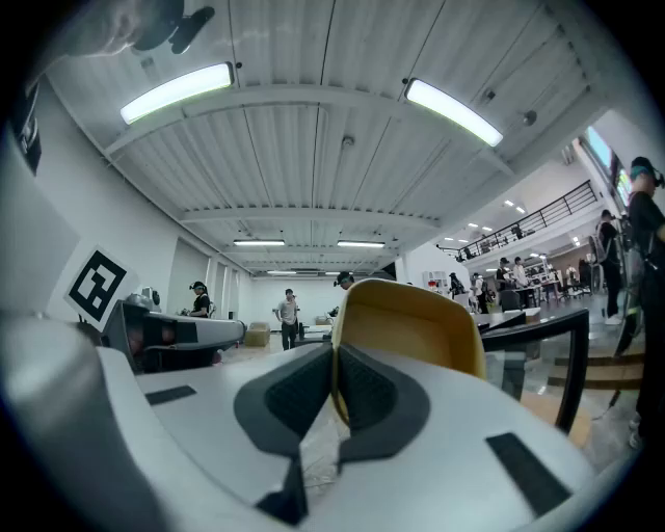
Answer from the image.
which nearer pixel (348, 137) or pixel (432, 166):
Pixel (348, 137).
pixel (396, 150)/pixel (237, 207) farther from lens:
Pixel (237, 207).
sensor-to-pixel (406, 248) distance:
4.28 m.
pixel (269, 191) depth from viewpoint:
2.21 m.
range pixel (269, 191) to pixel (396, 150):
1.89 m.
pixel (366, 176) depth:
2.03 m.
pixel (406, 248) to pixel (237, 207) straight line:
4.27 m.
